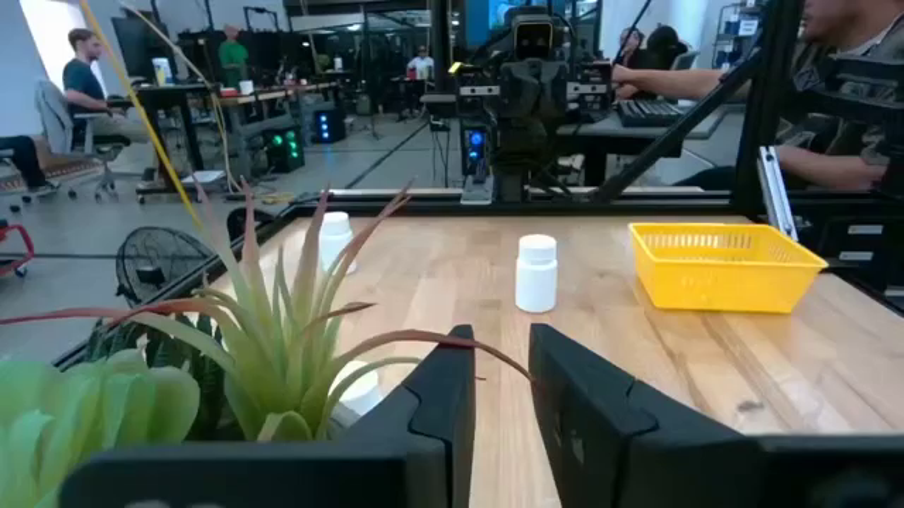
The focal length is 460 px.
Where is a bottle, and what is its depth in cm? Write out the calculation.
Position in the image: (538, 263)
Edge pixels: (536, 234), (536, 312)
Size in the image = 312 - 234 = 78 px
Real size ≈ 7.7 cm
Depth = focal length * real size / size in the image = 460 * 7.7 / 78 = 45.4 cm
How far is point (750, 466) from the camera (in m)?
0.04
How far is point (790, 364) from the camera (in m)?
0.36
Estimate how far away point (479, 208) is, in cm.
76.0
